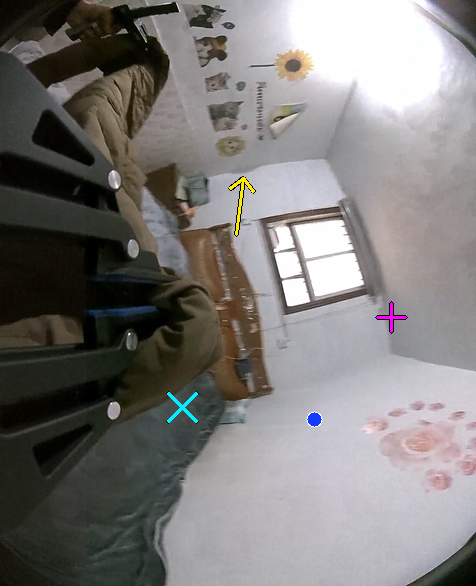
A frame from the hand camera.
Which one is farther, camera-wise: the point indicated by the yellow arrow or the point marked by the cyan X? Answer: the point indicated by the yellow arrow
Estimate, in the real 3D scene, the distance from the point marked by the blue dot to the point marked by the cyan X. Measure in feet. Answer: 2.9 ft
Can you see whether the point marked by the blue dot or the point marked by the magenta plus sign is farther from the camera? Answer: the point marked by the magenta plus sign
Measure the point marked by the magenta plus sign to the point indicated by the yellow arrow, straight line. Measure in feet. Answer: 7.6 ft
